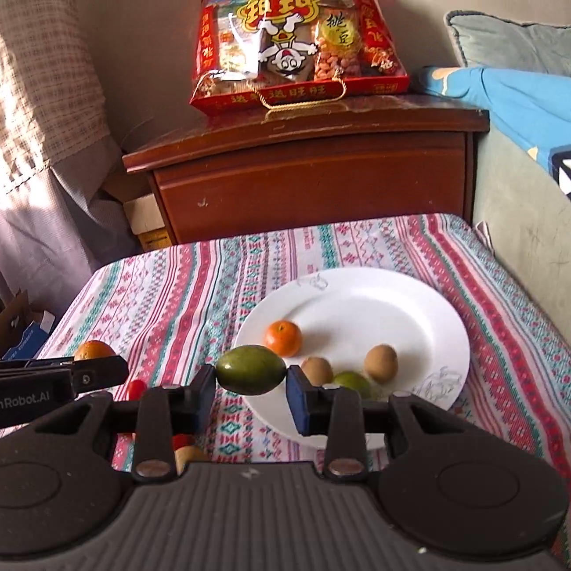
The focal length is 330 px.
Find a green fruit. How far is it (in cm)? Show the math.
Location: (249, 369)
Edge pixels: (251, 345), (251, 395)
Apparent size = 395 - 345 = 50 px
Real size ≈ 2.2 cm
Depth = focal length · real size / apparent size = 330 · 2.2 / 50 = 14.5 cm
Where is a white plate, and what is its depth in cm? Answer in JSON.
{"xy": [347, 312], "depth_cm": 30.5}
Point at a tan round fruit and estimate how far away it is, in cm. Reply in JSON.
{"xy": [381, 359], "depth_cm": 22.4}
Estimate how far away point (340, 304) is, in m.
0.315
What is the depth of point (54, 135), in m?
0.479
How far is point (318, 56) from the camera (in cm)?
43.4
